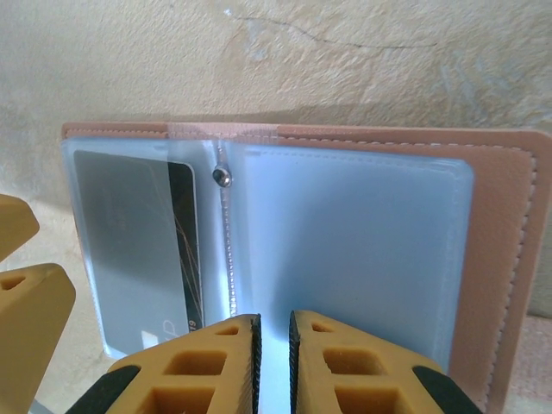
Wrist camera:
the spot at (x=65, y=374)/the spot at (x=457, y=102) closer to camera = spot at (x=457, y=102)
sensor-to-card holder seen at (x=500, y=259) distance (cm) = 7.4
the spot at (x=235, y=335) camera range (cm) = 7.7
viewer distance to the spot at (x=397, y=104) (cm) = 7.9
